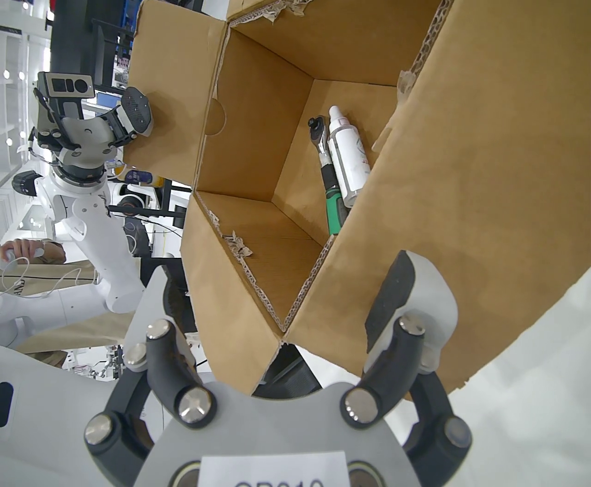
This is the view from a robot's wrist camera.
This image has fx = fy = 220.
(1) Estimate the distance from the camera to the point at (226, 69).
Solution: 30.3 centimetres
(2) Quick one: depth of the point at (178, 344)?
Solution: 7.5 centimetres
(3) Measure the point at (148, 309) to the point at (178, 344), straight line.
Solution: 2.3 centimetres
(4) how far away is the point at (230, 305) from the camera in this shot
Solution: 22.5 centimetres
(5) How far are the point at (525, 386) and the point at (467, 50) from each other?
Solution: 24.9 centimetres
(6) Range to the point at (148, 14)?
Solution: 26.1 centimetres
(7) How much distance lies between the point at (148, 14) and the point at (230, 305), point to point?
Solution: 37.7 centimetres
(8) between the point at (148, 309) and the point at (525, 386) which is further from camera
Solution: The point at (525, 386)
